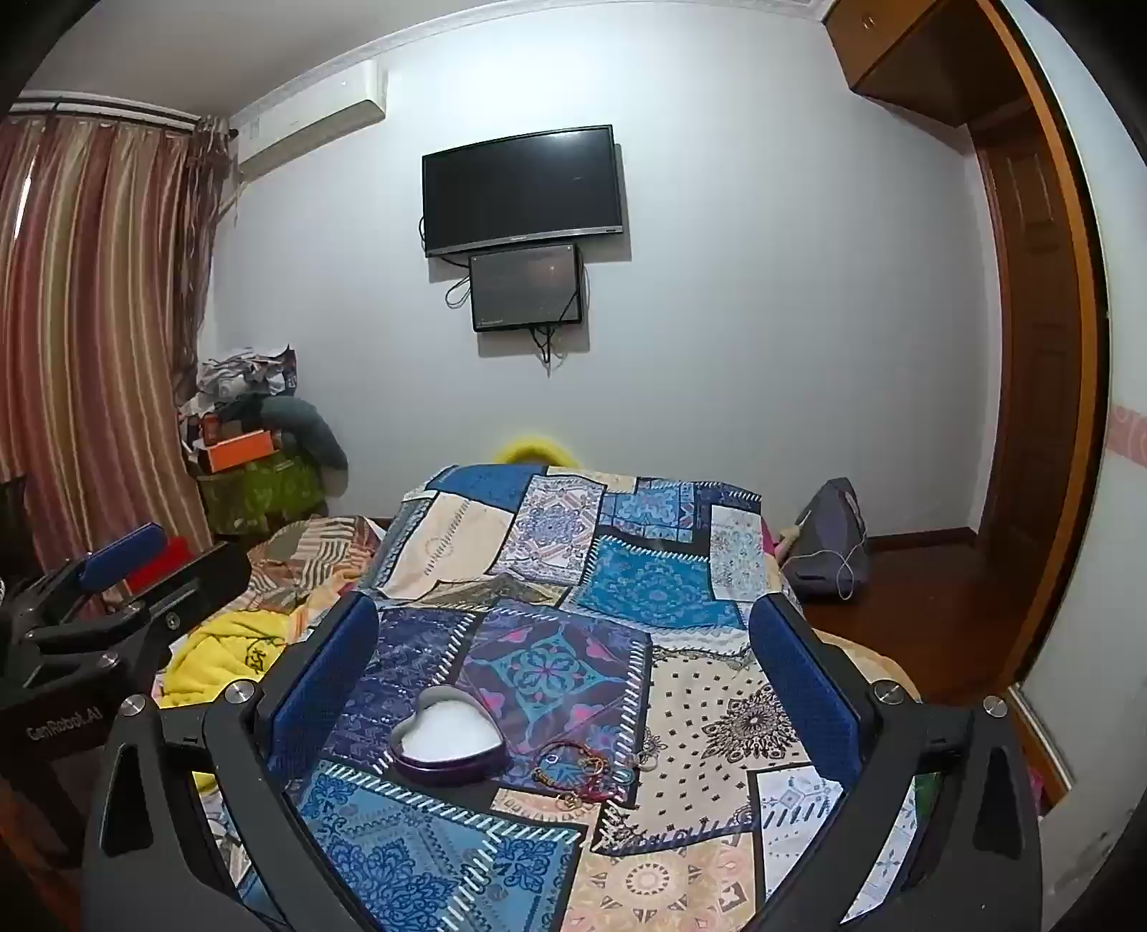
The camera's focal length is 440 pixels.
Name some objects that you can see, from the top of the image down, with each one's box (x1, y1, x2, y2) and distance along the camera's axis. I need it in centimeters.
- black flat-screen television: [423, 125, 623, 256], 131.3 cm
- orange box: [206, 430, 274, 473], 134.4 cm
- yellow round object: [495, 437, 579, 468], 171.0 cm
- gray backpack: [783, 477, 871, 601], 130.3 cm
- yellow cloth: [158, 611, 292, 792], 51.6 cm
- purple heart-shaped box: [389, 685, 508, 786], 29.5 cm
- red beaded bracelet: [531, 739, 611, 808], 32.8 cm

